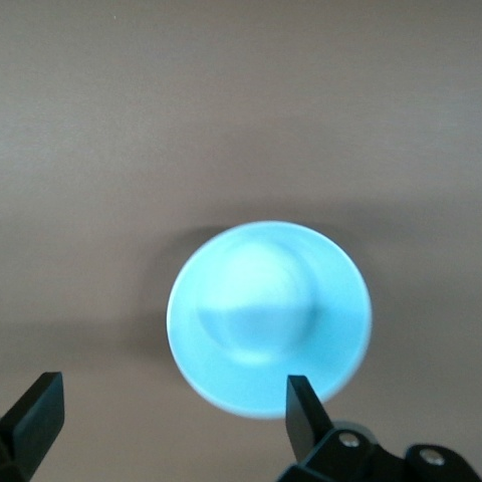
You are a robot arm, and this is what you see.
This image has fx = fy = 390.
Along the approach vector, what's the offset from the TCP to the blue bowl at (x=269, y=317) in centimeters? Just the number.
10.6
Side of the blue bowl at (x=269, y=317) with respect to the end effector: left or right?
right
